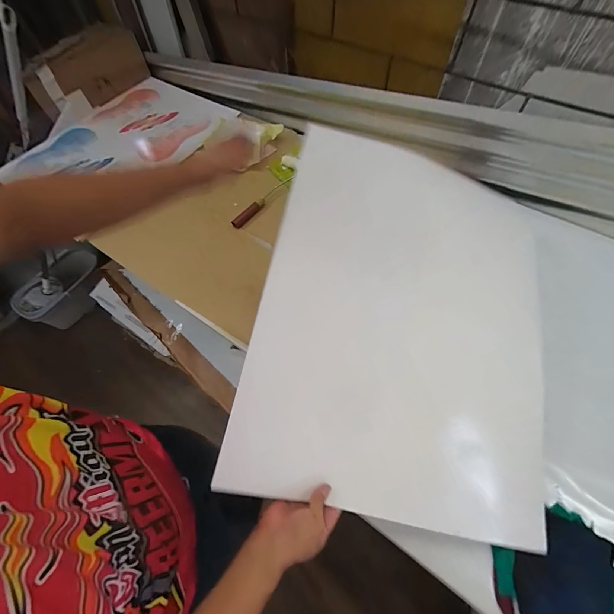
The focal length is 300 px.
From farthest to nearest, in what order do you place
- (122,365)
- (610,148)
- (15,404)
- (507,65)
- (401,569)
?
1. (122,365)
2. (401,569)
3. (507,65)
4. (610,148)
5. (15,404)

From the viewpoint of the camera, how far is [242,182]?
0.95 m

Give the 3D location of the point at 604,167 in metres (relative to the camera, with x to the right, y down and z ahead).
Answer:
(0.682, -0.320, 0.678)

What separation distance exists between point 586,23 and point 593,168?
29.1cm

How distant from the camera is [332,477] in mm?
459

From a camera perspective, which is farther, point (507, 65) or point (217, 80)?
point (217, 80)

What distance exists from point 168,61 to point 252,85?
0.39 m

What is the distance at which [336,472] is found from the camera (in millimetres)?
462

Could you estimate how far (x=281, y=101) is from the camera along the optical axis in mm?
976

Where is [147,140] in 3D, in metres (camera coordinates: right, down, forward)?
(-0.634, -0.664, 1.177)

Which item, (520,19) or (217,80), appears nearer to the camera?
(520,19)

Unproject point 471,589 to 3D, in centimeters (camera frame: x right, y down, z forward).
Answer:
(24.9, 42.8, 44.7)

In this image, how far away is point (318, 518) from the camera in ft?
1.34

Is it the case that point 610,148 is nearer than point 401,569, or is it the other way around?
point 610,148

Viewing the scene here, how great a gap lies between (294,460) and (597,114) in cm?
96.8

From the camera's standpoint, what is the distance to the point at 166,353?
1237 mm

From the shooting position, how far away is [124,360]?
1421 mm

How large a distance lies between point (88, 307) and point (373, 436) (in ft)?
4.99

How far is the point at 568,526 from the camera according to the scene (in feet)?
1.49

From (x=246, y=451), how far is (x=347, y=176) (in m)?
0.52

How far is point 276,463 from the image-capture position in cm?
45.7

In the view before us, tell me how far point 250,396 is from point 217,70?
3.697 ft

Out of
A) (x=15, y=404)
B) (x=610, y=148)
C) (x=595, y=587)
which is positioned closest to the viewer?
(x=15, y=404)
